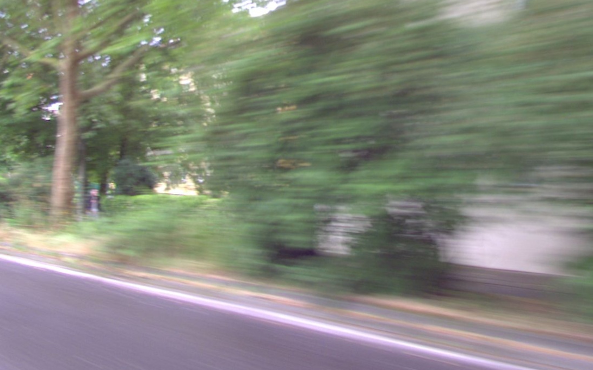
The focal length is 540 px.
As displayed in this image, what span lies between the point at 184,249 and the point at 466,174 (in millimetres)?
5723

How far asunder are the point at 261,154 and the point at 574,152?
342cm

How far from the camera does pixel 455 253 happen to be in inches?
225

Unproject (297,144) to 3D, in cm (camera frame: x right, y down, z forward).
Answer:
(1, -43, 587)

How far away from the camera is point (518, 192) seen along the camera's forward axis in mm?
4591

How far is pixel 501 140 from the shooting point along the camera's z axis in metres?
4.44

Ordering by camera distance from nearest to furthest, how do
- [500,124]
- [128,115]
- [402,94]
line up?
[500,124], [402,94], [128,115]

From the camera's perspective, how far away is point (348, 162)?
545 centimetres

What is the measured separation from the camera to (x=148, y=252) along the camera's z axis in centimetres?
876

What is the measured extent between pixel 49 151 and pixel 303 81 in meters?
22.7

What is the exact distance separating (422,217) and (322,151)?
1.34 metres

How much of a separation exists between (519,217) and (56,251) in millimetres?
9175

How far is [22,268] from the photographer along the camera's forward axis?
10.1 metres

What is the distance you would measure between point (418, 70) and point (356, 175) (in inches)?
47.4

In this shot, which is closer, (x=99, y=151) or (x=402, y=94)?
(x=402, y=94)

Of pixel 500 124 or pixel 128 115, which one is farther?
pixel 128 115

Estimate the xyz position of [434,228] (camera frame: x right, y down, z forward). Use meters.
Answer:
(1.44, 0.44, 5.65)

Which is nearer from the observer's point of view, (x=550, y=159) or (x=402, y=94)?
(x=550, y=159)

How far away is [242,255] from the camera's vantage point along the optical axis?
8766 mm

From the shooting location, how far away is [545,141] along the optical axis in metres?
4.27

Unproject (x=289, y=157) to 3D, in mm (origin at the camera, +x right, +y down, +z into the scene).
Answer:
(-74, -294, 6053)

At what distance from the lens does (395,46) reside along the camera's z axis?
464 centimetres

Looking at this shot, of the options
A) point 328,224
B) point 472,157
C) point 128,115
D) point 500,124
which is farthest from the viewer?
point 128,115
